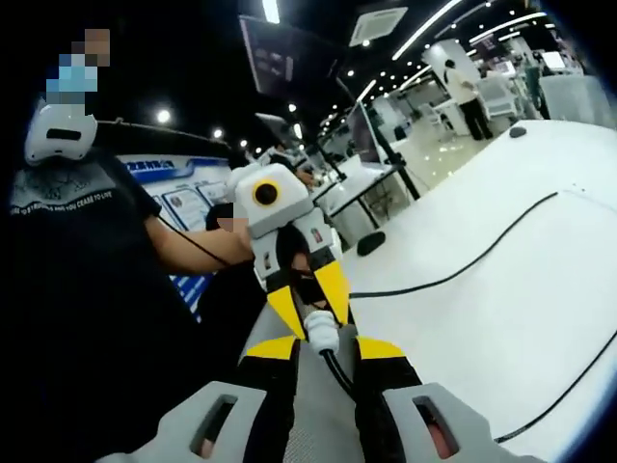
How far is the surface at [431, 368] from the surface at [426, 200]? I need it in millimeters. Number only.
538
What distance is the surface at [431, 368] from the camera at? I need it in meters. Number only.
0.207
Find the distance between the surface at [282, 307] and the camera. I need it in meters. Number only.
0.158
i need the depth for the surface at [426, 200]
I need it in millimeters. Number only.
598
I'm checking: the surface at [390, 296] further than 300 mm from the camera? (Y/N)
Y.
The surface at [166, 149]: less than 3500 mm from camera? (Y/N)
Y.
